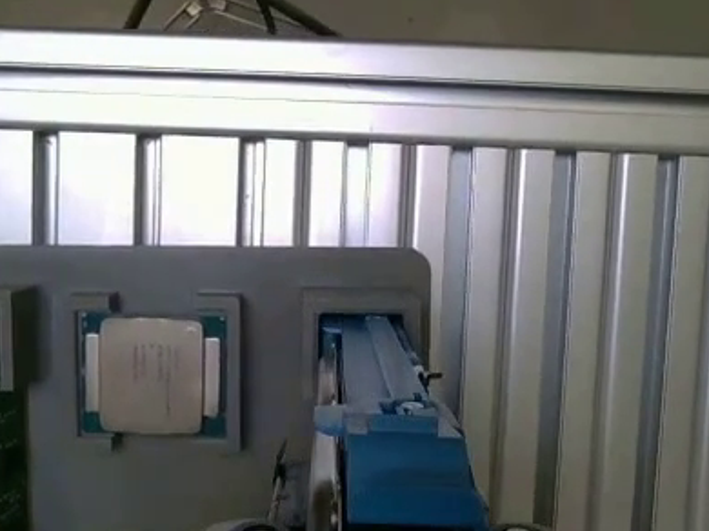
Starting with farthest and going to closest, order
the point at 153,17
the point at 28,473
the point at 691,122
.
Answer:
the point at 153,17
the point at 691,122
the point at 28,473

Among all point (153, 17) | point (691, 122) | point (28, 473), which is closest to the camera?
point (28, 473)

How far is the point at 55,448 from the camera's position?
26.5 centimetres

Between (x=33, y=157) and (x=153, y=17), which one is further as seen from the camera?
(x=153, y=17)

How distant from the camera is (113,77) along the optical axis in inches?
10.64

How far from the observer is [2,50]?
26.7cm

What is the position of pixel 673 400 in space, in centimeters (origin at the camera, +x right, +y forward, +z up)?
(12.6, 29.1, -5.4)

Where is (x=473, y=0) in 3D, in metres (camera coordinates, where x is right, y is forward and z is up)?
(0.180, 1.107, 0.402)

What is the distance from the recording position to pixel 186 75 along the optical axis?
272 millimetres

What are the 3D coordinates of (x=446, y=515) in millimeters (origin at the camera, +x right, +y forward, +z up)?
(14, 114, -39)

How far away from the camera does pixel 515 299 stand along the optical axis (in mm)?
284

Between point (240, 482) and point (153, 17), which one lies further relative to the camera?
point (153, 17)

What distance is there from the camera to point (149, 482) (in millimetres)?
269

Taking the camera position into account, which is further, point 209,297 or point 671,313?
point 671,313

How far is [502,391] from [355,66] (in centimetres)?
13.8

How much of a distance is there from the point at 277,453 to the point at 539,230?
0.433 ft

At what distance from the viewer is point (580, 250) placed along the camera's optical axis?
0.937 feet

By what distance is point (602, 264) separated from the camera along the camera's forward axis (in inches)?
11.28

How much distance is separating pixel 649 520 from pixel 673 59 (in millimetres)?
182

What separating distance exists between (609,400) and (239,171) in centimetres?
17.0

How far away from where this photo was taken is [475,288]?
0.927 ft

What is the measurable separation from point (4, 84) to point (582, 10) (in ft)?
3.371

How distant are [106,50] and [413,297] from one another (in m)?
0.150
